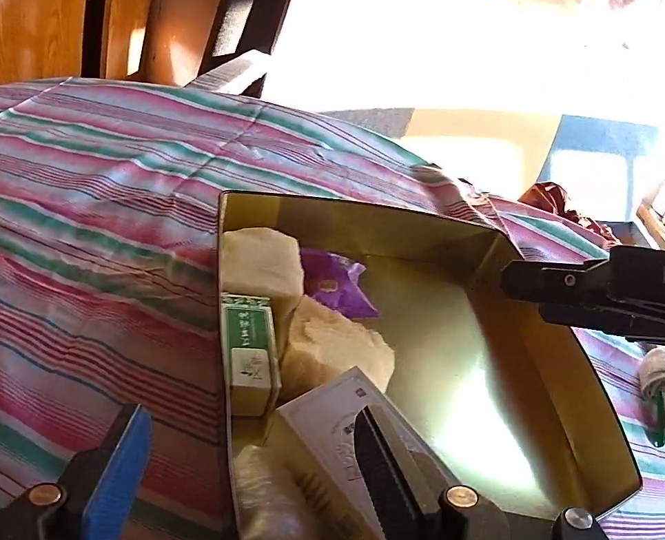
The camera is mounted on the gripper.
**how far away is the green box at column 252, row 352 from the camera in this shot**
22.5cm

**Not the pixel distance, the real one: how far is the striped bed at column 12, row 231 from the gold tin at column 585, row 372?**
47.8cm

**Is the gold tin at column 585, row 372 nearer than 13cm to the camera or not?**
Nope

**how far is the spot at column 0, row 3 from the green box at column 252, row 352 in real life**
88.1cm

**Please give distance of the spot at column 442, row 235 from the spot at column 263, row 56.**
80.7cm

**The spot at column 127, row 339 is how far from the camera?**
24.0cm

**Which object has the greater depth, the spot at column 0, row 3 or the spot at column 530, row 427?**
The spot at column 0, row 3

